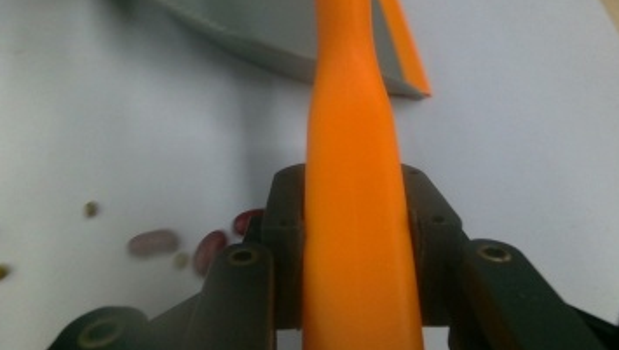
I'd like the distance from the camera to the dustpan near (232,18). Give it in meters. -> Roughly 0.184 m from the viewpoint.
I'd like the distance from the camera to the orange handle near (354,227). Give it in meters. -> Roughly 0.078 m from the viewpoint.
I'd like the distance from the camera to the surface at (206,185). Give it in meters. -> Roughly 0.145 m from the viewpoint.
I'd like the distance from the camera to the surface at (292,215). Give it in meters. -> Roughly 0.082 m from the viewpoint.
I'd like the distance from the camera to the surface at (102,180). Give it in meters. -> Roughly 0.138 m from the viewpoint.
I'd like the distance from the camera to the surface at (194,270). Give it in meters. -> Roughly 0.130 m from the viewpoint.
